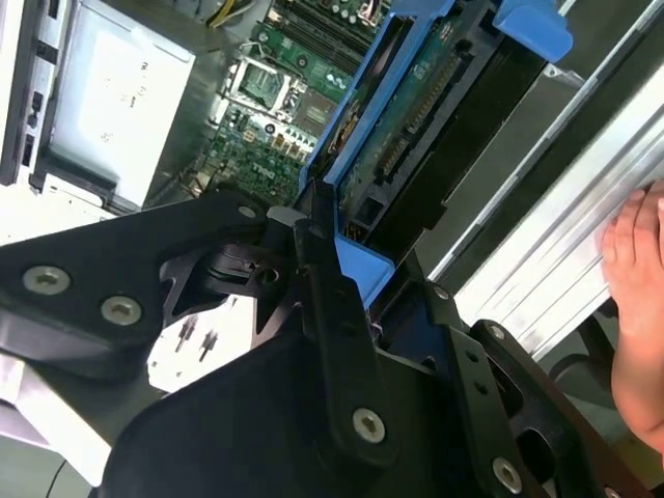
How far off is pixel 610,57 from whoever took this picture? 256 mm
How much distance separates the camera from pixel 615,137? 443 mm
How far does pixel 613,375 lie from the point of view of this shot? 637 mm
For pixel 369,233 and pixel 374,359, whose distance to the camera is larger? pixel 369,233
checking depth order, pixel 382,316 or pixel 623,478 nearer the camera? pixel 623,478
